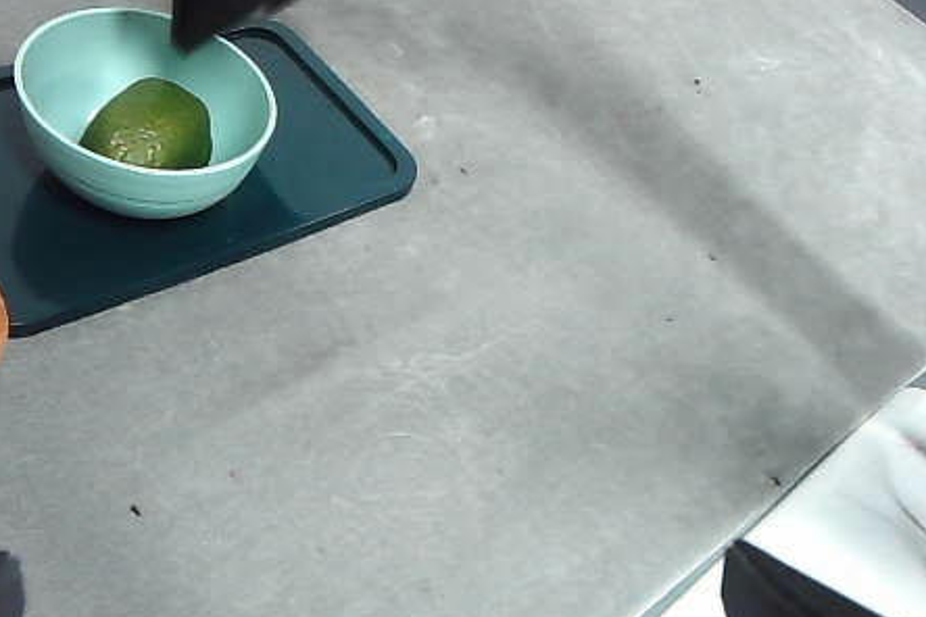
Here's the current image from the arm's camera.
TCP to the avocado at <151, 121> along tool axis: 0.362 m.
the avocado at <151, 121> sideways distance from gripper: 0.110 m left.
